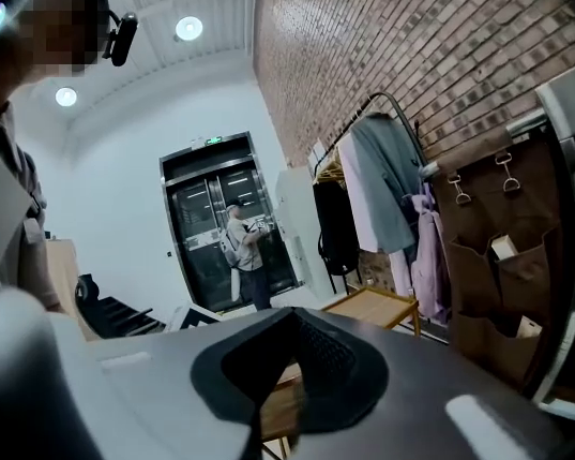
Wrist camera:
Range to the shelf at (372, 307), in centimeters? 53.2 centimeters
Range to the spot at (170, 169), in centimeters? 294.8 centimeters
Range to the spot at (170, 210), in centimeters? 292.0 centimeters
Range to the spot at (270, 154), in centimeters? 315.0 centimeters
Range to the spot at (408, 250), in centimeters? 61.6 centimeters
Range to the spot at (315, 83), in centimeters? 129.6 centimeters
